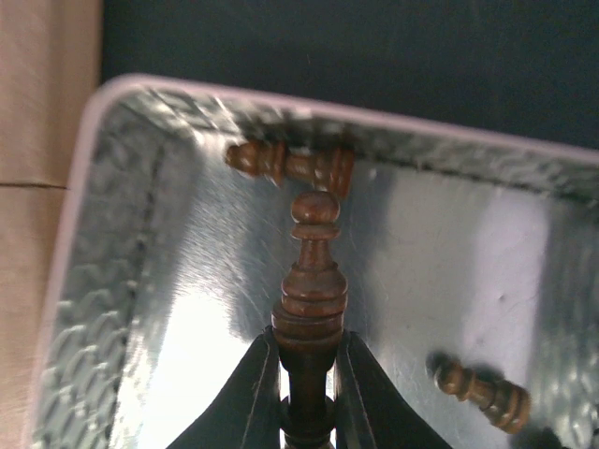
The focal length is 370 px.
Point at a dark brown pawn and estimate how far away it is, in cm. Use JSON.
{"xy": [256, 158], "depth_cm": 11.9}
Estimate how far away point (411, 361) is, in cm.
13.2
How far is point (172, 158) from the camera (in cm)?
13.3
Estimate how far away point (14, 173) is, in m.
0.110
